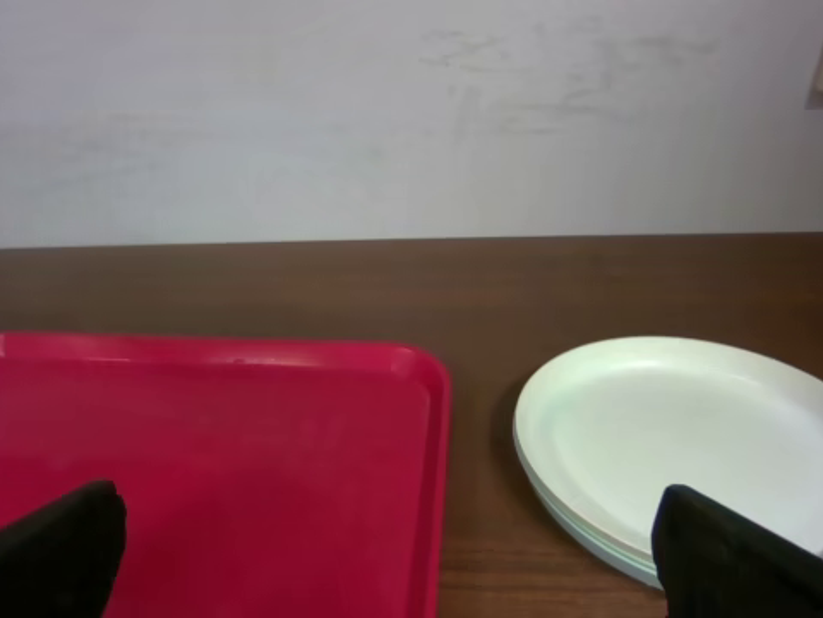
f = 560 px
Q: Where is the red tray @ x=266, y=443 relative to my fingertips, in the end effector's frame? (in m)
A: Left: 0.076 m / down: 0.151 m / forward: 0.209 m
